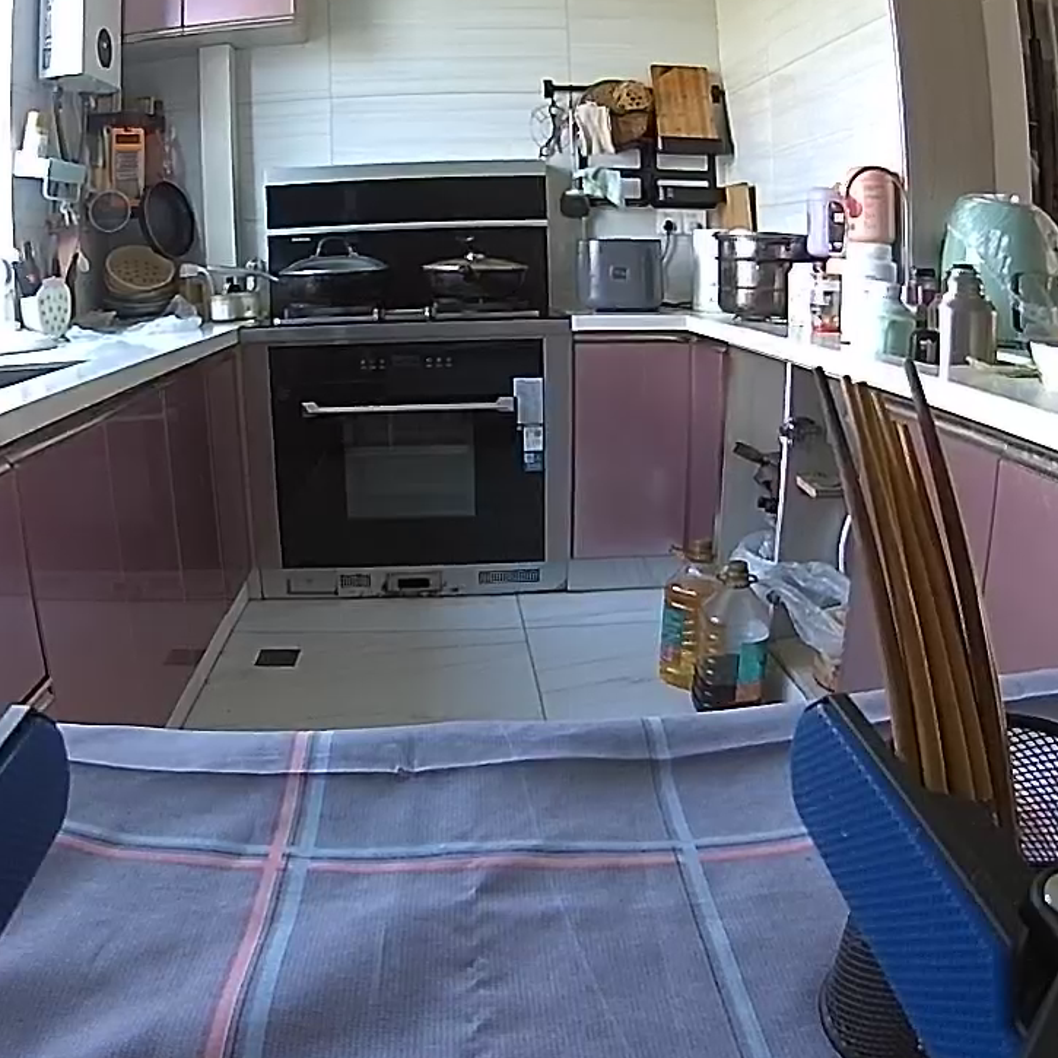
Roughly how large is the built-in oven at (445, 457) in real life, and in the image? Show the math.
Actual span ≈ 86.4 cm
Opposite edges: (259, 462), (569, 454)
Apparent span = sqrt((569 - 259)^2 + (462 - 454)^2) = 310 px
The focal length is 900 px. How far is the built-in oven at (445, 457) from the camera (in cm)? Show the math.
Distance from the camera = focal length * actual span / apparent span = 900 * 86.4 / 310 = 250.8 cm
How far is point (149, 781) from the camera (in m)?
0.387
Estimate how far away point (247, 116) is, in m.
2.838
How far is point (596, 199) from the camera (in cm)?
282.7
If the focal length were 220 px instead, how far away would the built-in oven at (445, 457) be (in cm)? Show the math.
Distance from the camera = focal length * actual span / apparent span = 220 * 86.4 / 310 = 61.3 cm
